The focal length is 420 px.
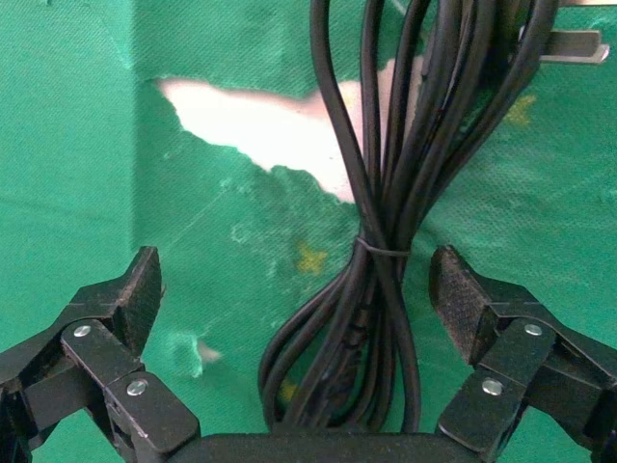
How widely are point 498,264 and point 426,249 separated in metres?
0.024

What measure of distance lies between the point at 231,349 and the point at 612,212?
14.3cm

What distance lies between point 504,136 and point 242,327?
11.7cm

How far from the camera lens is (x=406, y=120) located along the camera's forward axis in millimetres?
137

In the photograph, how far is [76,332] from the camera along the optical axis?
3.88 inches

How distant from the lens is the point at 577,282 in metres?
0.148

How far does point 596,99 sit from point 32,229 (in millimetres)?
217

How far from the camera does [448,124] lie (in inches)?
4.83

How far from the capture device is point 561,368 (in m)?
0.103

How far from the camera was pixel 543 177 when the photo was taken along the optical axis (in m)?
0.145

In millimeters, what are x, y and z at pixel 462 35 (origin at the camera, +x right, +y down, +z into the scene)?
(42, -54, 119)

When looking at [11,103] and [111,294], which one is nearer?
[111,294]

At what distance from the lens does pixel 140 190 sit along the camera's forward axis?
0.535 feet

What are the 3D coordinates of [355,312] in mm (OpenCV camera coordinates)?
(15, 27, 144)

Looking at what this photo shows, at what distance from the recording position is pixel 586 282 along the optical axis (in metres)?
0.148

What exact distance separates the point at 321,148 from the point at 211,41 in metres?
0.055

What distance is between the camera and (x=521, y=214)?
0.485 feet

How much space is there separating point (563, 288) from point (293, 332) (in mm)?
93

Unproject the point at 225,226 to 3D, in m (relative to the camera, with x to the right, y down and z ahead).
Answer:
(-0.033, -0.002, 0.161)
